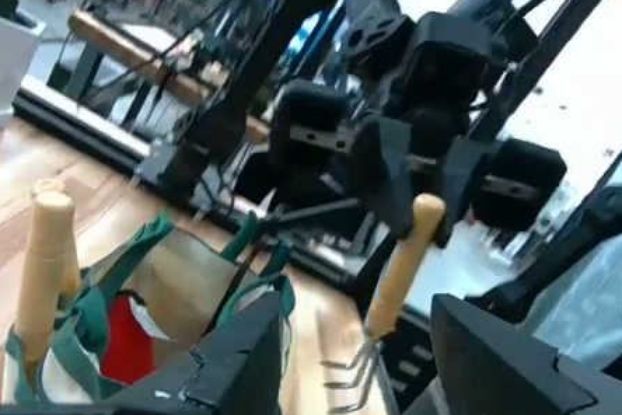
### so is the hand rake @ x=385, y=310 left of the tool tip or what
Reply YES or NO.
NO

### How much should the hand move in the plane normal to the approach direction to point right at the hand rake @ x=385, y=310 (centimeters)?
Move 3.2 cm right and 7.7 cm down.

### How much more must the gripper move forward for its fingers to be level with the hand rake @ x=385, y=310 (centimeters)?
Looks like 14.6 cm.

